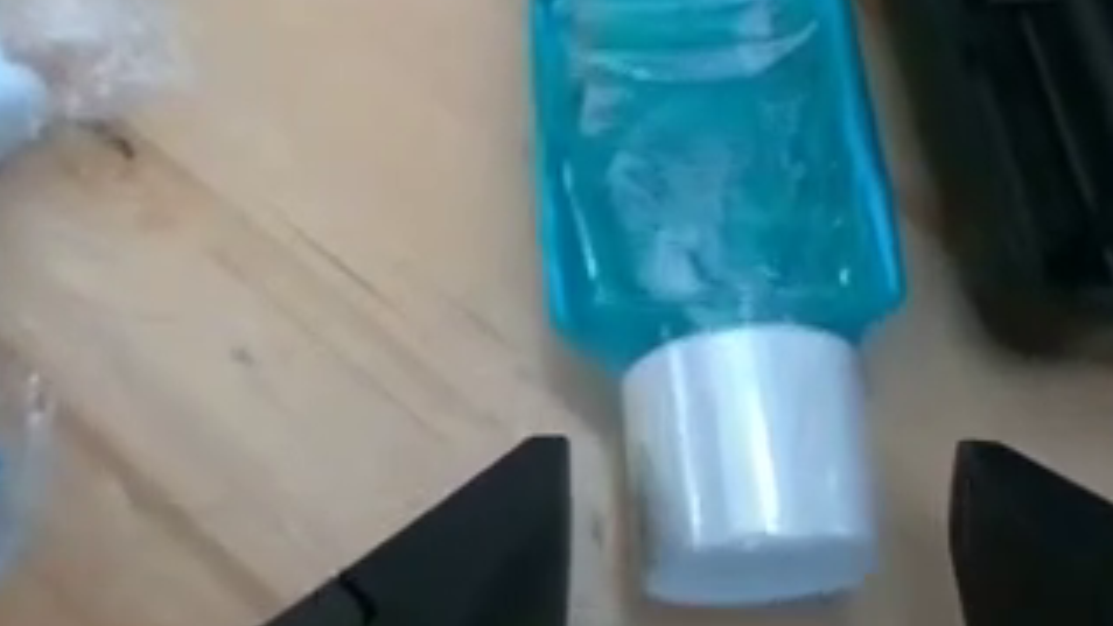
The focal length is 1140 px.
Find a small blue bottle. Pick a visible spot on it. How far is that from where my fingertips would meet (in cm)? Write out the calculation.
Where the fingertips would meet: pixel (766, 484), depth ≈ 10.9 cm
Small blue bottle: pixel (712, 176), depth ≈ 11.4 cm
Ahead = object depth - fingertip depth = 11.4 - 10.9 = 0.5 cm
Right of the fingertips ≈ -0.5 cm
Down from the fingertips ≈ -3.0 cm
Distance = √(ahead² + right² + down²) = √(0.5² + (-0.5)² + (-3.0)²) = 3.1 cm
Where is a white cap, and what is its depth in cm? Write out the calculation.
Pixel: (743, 396)
Edges: (733, 329), (766, 603)
Span in the image = √((766 - 733)² + (603 - 329)²) = 276 px
Actual span ≈ 2.6 cm
Depth = focal length · actual span / span in the image = 1140 · 2.6 / 276 = 10.7 cm
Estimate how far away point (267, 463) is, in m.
0.116
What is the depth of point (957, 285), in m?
0.130
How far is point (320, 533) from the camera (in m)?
0.113
